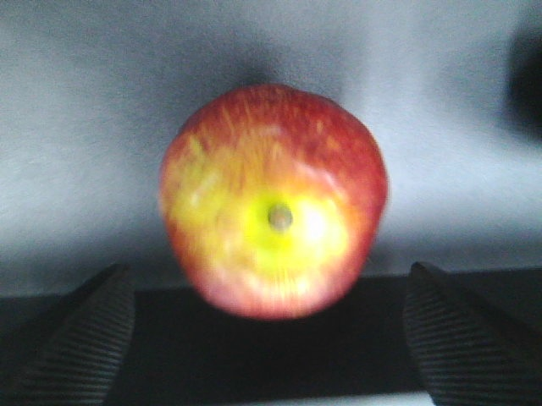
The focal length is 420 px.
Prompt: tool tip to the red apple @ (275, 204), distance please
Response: approximately 3 centimetres

